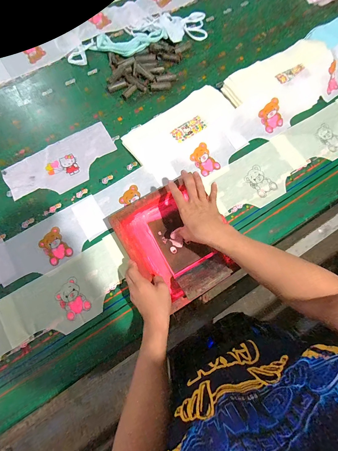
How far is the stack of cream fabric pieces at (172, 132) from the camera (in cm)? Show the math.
Endpoints: (134, 157), (222, 94)
Physical size ≈ 31.3 cm
Size in pixels = sqrt((222 - 134)^2 + (157 - 94)^2) = 108 px
Focal length ≈ 220 px
Depth = focal length * physical size / size in pixels = 220 * 31.3 / 108 = 63.8 cm
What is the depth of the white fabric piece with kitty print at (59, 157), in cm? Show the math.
Endpoints: (11, 194), (114, 142)
Physical size ≈ 32.0 cm
Size in pixels = sqrt((114 - 11)^2 + (194 - 142)^2) = 115 px
Depth = focal length * physical size / size in pixels = 220 * 32.0 / 115 = 61.2 cm
